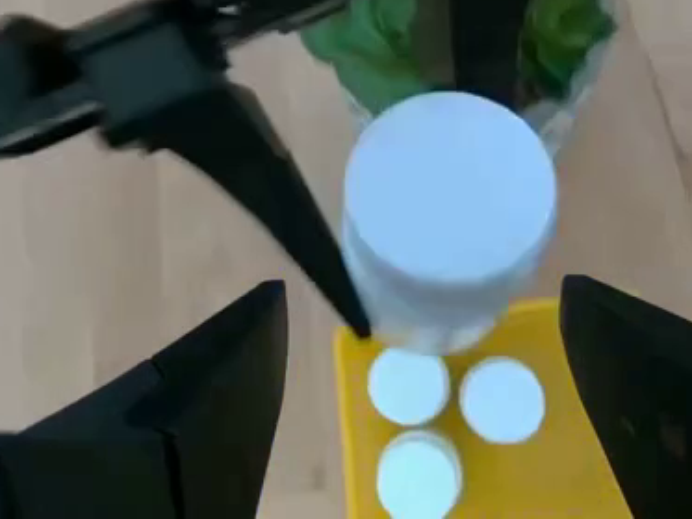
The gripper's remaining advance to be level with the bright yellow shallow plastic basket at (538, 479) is 15.2 centimeters.
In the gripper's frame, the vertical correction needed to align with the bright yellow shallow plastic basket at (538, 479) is 19.7 centimeters down.
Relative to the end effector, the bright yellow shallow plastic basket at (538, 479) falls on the right.
